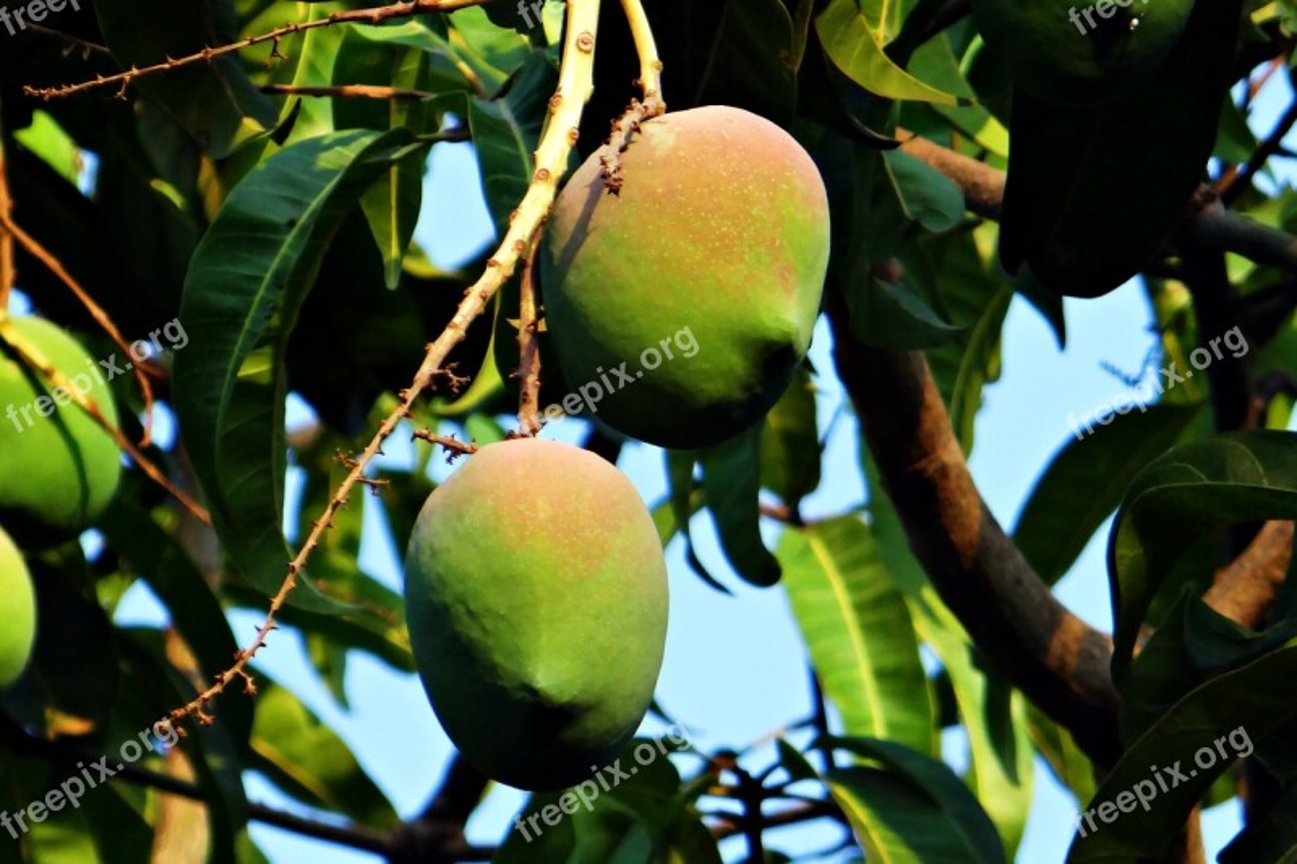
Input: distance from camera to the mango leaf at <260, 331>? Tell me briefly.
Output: 997 mm from the camera.
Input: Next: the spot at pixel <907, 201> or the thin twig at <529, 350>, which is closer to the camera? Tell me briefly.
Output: Looks like the thin twig at <529, 350>.
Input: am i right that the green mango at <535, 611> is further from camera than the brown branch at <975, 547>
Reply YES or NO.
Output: NO
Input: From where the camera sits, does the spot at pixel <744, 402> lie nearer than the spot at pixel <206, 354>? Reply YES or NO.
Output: YES
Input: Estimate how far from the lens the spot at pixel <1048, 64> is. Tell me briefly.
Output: The depth is 847 mm.
